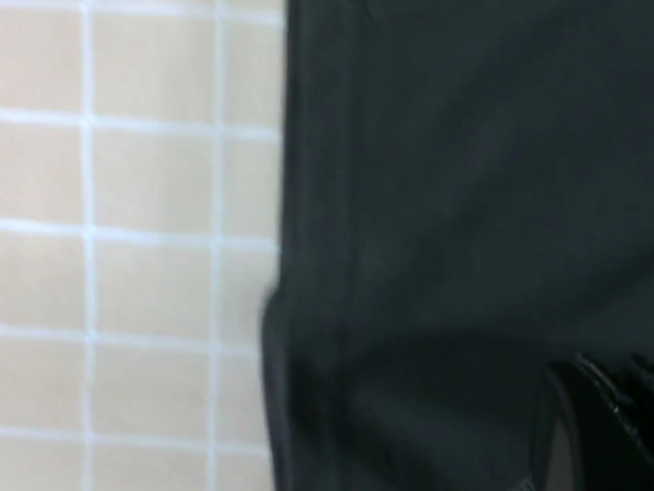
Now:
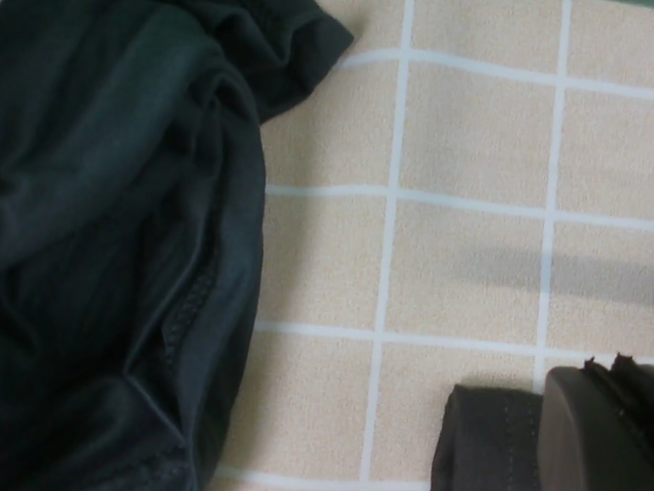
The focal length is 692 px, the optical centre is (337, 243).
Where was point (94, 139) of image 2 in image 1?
out of view
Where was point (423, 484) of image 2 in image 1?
out of view
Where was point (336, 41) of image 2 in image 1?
out of view
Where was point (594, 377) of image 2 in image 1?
on the gripper
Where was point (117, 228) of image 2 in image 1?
out of view
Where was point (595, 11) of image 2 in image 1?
out of view
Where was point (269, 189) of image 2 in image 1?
out of view
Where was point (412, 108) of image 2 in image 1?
out of view
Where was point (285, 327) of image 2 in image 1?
out of view
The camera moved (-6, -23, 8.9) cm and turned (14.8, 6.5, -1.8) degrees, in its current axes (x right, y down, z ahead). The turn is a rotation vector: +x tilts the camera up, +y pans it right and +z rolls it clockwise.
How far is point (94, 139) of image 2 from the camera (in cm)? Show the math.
Same point in image 1: out of view, so can't triangulate
Depth ≈ 13.5 cm
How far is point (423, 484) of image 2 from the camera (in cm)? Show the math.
Same point in image 1: out of view, so can't triangulate
Depth ≈ 18.4 cm
